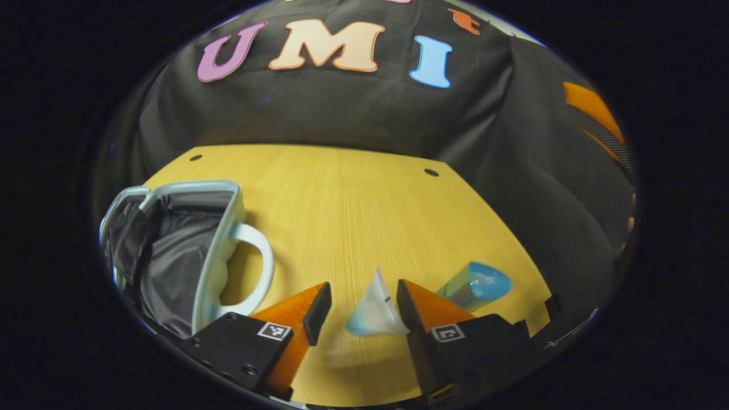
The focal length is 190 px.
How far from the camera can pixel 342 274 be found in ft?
0.73

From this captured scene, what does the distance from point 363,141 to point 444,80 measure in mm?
423

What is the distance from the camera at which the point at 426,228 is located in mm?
334

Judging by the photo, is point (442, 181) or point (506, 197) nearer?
point (442, 181)

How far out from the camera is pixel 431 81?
0.46 m

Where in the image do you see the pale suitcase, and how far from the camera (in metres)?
[219,250], 0.143 metres

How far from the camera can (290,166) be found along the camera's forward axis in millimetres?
448

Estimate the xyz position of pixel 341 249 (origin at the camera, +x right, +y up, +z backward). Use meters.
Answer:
(-0.032, -0.067, -0.258)

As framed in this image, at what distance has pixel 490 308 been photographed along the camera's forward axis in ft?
0.63

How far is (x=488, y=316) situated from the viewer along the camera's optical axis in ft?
0.21

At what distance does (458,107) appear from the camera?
21.10 inches

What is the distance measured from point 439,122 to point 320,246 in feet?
2.15

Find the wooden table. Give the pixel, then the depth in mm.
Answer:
(353,199), 367 mm

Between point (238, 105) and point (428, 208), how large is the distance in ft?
2.31

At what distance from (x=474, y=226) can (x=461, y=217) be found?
0.04m

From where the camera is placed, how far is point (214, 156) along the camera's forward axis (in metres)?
0.44

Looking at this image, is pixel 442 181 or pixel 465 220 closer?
pixel 465 220

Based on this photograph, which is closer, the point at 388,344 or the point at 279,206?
the point at 388,344

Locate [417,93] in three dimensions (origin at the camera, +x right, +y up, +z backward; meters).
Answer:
(0.188, 0.459, -0.492)
